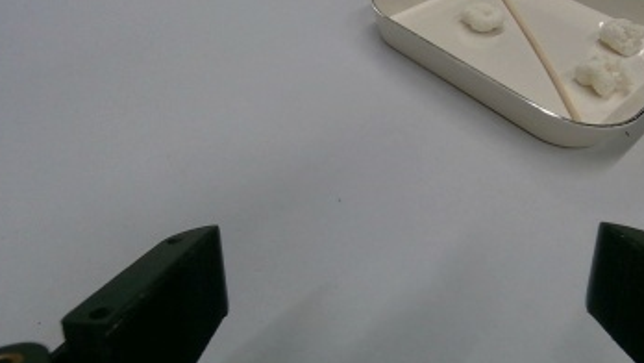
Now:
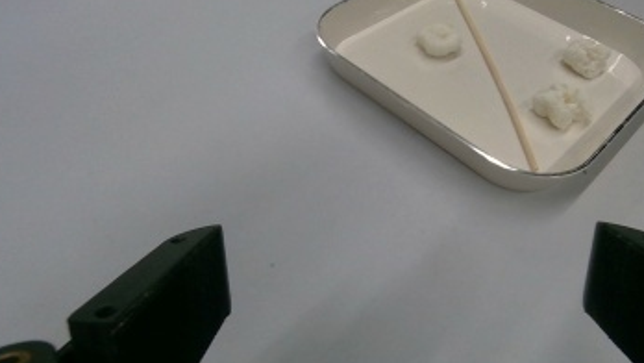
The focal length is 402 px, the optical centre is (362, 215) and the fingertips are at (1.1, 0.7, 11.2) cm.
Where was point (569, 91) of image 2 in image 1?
[610, 62]
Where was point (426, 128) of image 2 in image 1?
[478, 87]
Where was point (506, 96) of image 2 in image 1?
[549, 67]
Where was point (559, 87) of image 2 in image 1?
[601, 58]
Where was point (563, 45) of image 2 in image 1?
[599, 27]
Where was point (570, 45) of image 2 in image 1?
[608, 24]
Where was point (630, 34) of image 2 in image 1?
out of view
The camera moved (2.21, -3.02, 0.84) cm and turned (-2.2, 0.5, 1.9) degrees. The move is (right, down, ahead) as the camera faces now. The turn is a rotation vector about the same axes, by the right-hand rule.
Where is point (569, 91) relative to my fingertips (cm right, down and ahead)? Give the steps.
In image 1: (610, 62)
Lens distortion: small
With the camera's turn undone = (610, 62) rotated by (2.2, -0.5, -1.9) degrees = (604, 37)
Parallax in y = 37 - 91 = -54 px
Pixels from centre = 37 - 215 = -178 px
Depth = (focal length × move down - pixels from centre × move ahead) / parallax = (402 × (-3.02) - (-178) × 0.84) / (-54) = (-1214.04 - (-149.52)) / (-54) = -1064.52 / (-54) = 19.7 cm
Right of the camera = (x - centre x) × depth / focal length = (569 - 362) × 19.7 / 402 = 10.1 cm
Down from the camera = (y - centre y) × depth / focal length = (91 - 215) × 19.7 / 402 = -6.1 cm
Offset = (right, down, depth) - fingertips = (10.1, -6.1, 19.7) - (1.1, 0.7, 11.2) = (9.0, -6.8, 8.5) cm
Between the fingers? no
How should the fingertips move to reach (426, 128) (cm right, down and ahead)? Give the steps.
In image 1: (478, 87)
Lens distortion: small
With the camera's turn undone = (478, 87) rotated by (2.2, -0.5, -1.9) degrees = (471, 66)
Parallax in y = 66 - 128 = -62 px
Pixels from centre = 66 - 215 = -149 px
Depth = (focal length × move down - pixels from centre × move ahead) / parallax = (402 × (-3.02) - (-149) × 0.84) / (-62) = (-1214.04 - (-125.16)) / (-62) = -1088.88 / (-62) = 17.6 cm
Right of the camera = (x - centre x) × depth / focal length = (426 - 362) × 17.6 / 402 = 2.8 cm
Down from the camera = (y - centre y) × depth / focal length = (128 - 215) × 17.6 / 402 = -3.8 cm
Offset = (right, down, depth) - fingertips = (2.8, -3.8, 17.6) - (1.1, 0.7, 11.2) = (1.7, -4.5, 6.4) cm
Between the fingers? no
